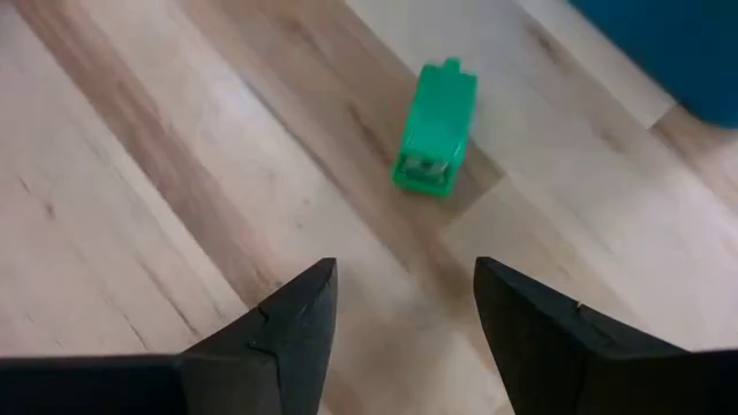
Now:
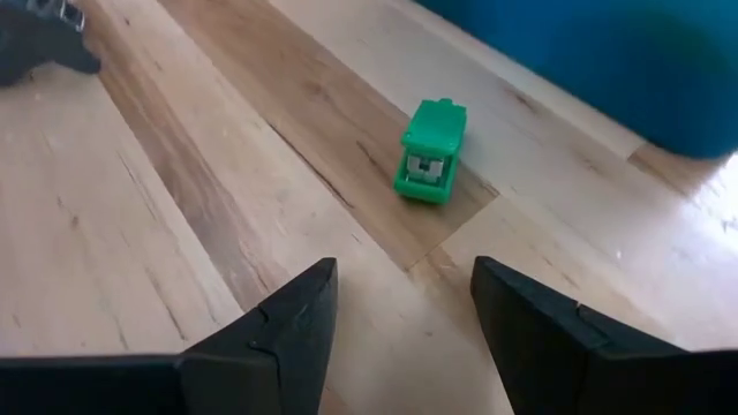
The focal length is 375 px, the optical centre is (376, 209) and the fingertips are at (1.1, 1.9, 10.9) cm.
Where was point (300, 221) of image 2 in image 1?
[293, 210]
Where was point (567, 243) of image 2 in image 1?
[568, 232]
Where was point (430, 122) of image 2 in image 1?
[434, 110]
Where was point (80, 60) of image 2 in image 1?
out of view
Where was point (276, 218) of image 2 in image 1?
[267, 206]
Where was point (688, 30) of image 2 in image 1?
out of view
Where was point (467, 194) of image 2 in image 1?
[469, 175]
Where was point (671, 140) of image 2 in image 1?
[700, 105]
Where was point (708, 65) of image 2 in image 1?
out of view
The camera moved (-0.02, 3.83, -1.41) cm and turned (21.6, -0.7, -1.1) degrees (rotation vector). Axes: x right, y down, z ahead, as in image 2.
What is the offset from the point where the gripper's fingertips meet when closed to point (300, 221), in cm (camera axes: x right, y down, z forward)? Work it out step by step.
Match in image 1: (293, 210)
Lens distortion: small
Without the rotation = (293, 210) rotated by (-21.6, 0.7, 1.1) degrees = (290, 357)
Disparity in y = 357 - 221 = 136 px
Pixels from centre = 357 - 209 = 148 px
Depth = (focal length × move down - pixels from centre × move ahead) / disparity = (375 × 3.83 - 148 × (-1.41)) / 136 = (1436.25 - (-208.68)) / 136 = 1644.93 / 136 = 12.1 cm
Right of the camera = (x - centre x) × depth / focal length = (300 - 376) × 12.1 / 375 = -2.5 cm
Down from the camera = (y - centre y) × depth / focal length = (221 - 209) × 12.1 / 375 = 0.4 cm
Offset = (right, down, depth) - fingertips = (-2.5, 0.4, 12.1) - (1.1, 1.9, 10.9) = (-3.6, -1.5, 1.2) cm
Would the fingertips close on that exact spot? no
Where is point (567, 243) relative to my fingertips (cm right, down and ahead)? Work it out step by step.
Match in image 1: (568, 232)
Lens distortion: small
Without the rotation = (568, 232) rotated by (-21.6, 0.7, 1.1) degrees = (592, 390)
Disparity in y = 390 - 243 = 147 px
Pixels from centre = 390 - 209 = 181 px
Depth = (focal length × move down - pixels from centre × move ahead) / disparity = (375 × 3.83 - 181 × (-1.41)) / 147 = (1436.25 - (-255.21)) / 147 = 1691.46 / 147 = 11.5 cm
Right of the camera = (x - centre x) × depth / focal length = (567 - 376) × 11.5 / 375 = 5.9 cm
Down from the camera = (y - centre y) × depth / focal length = (243 - 209) × 11.5 / 375 = 1.0 cm
Offset = (right, down, depth) - fingertips = (5.9, 1.0, 11.5) - (1.1, 1.9, 10.9) = (4.8, -0.9, 0.6) cm
Would the fingertips close on that exact spot? maybe
